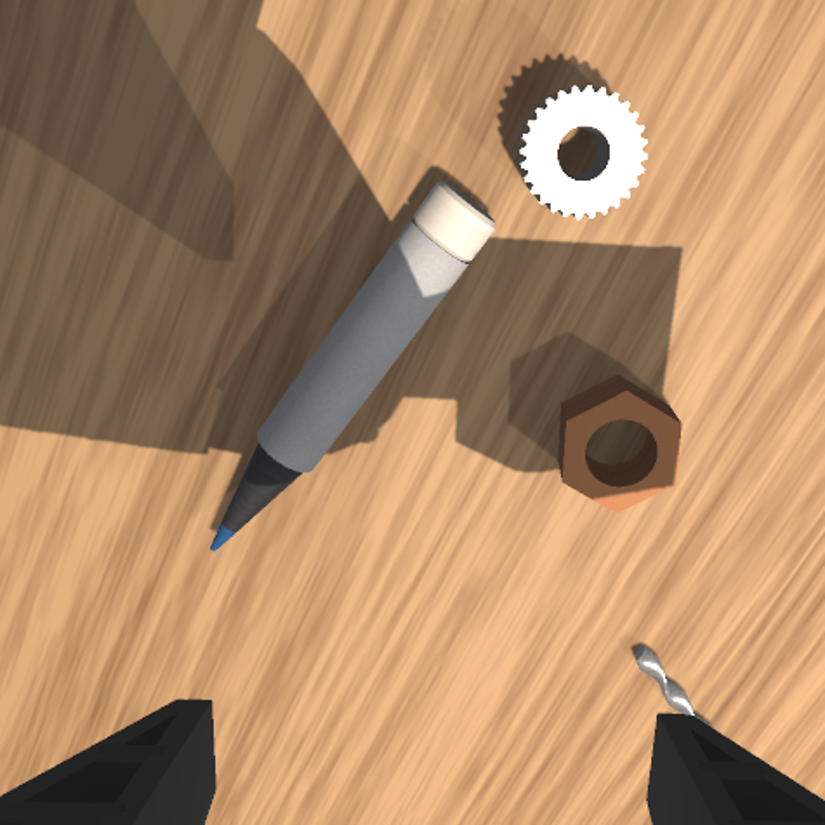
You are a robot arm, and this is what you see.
The gripper is lined up with the gear once it moves 33 millimetres to the right and 86 millimetres up.
To land the fingertips on the marker, translate the gripper 17 millimetres to the left, 47 millimetres up and 72 millimetres forward.
To point right at the nut, I need to shift 43 millimetres to the right and 15 millimetres up.
The estimated depth of the nut from the camera is 196 millimetres.
The point at column 176, row 520 sits 114 millimetres from the gripper's fingertips.
The lateral shift required before the jaws line up with the point at column 796, row 513 is 87 millimetres to the right.
